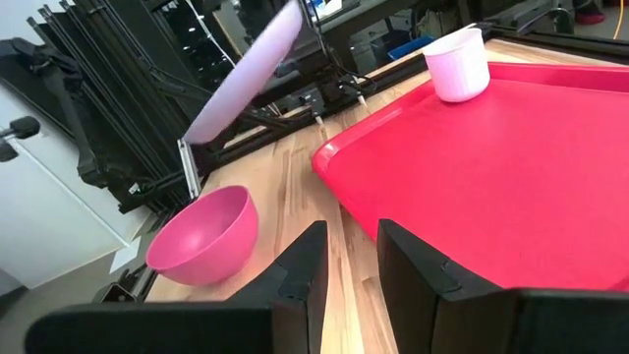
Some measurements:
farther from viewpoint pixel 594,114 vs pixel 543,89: pixel 543,89
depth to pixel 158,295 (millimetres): 457
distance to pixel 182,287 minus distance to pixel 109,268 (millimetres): -2139
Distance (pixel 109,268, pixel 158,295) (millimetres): 2671
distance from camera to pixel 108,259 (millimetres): 2756
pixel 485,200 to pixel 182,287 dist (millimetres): 408
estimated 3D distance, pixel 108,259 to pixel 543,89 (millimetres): 3282
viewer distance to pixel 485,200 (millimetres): 328
